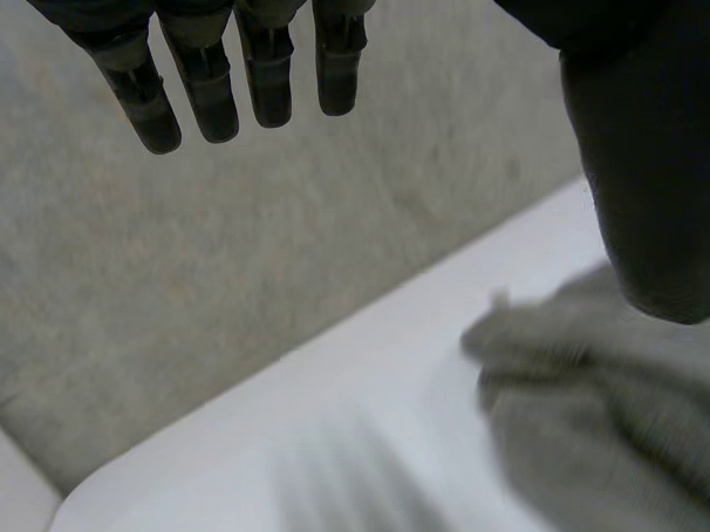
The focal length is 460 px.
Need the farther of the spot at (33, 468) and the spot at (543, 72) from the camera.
spot at (543, 72)

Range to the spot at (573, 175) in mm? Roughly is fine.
755

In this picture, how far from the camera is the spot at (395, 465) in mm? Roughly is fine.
369

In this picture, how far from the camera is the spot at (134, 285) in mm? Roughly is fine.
581

